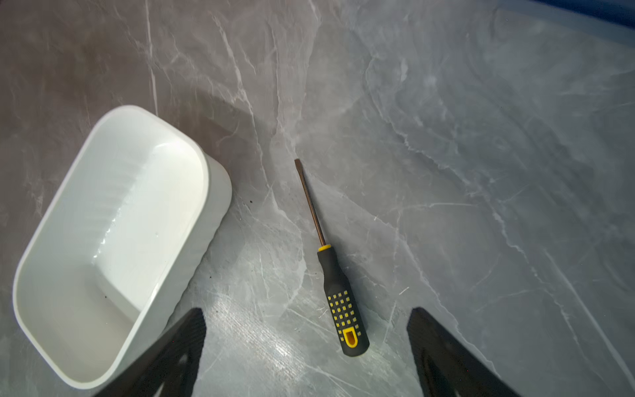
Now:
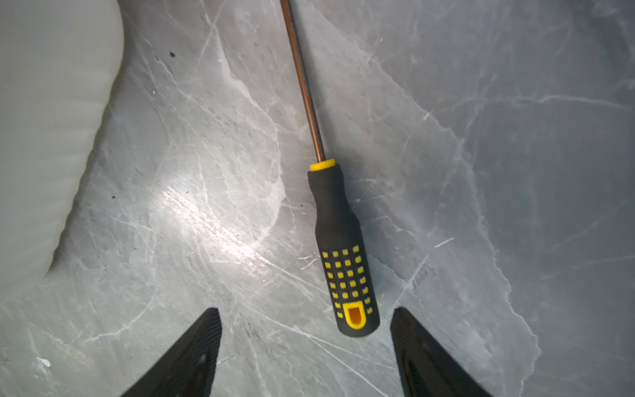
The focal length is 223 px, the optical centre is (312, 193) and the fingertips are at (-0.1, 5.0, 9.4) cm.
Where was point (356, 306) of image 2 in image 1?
[350, 331]
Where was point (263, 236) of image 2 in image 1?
[294, 296]
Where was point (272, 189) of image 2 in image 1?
[299, 264]
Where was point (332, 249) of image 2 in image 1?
[332, 294]
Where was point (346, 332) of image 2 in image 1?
[348, 352]
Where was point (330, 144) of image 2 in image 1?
[327, 236]
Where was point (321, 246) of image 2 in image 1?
[327, 295]
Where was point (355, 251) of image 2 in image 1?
[345, 293]
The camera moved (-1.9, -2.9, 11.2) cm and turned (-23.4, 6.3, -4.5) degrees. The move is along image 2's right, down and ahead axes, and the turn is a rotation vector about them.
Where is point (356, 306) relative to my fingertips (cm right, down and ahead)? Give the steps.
Same point in image 1: (350, 331)
Lens distortion: small
Corrected for the turn = (350, 331) rotated by (23.4, -6.3, 4.5) degrees = (315, 226)
Parallax in y = 226 - 306 = -80 px
Pixels from centre = 226 - 193 = 33 px
Depth = (focal length * move down - pixels from centre * move ahead) / parallax = (223 * (-2.9) - 33 * 11.2) / (-80) = (-646.7 - 369.6) / (-80) = -1016.3 / (-80) = 12.7 cm
Right of the camera: about 2.5 cm
Down from the camera: about 6.1 cm
Offset = (right, down, depth) - fingertips = (2.5, 6.1, 12.7) - (-0.1, 5.0, 9.4) = (2.6, 1.1, 3.3) cm
If I closed now, would that point be between the fingertips? no
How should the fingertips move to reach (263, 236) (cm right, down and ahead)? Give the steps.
Same point in image 1: (294, 296)
Lens distortion: small, but non-square pixels can throw off triangulation
Depth by eye: about 14.5 cm
Right of the camera: about -3.2 cm
Down from the camera: about 2.6 cm
Offset = (right, down, depth) - fingertips = (-3.2, 2.6, 14.5) - (-0.1, 5.0, 9.4) = (-3.1, -2.4, 5.1) cm
If I closed now, would that point be between the fingertips? no
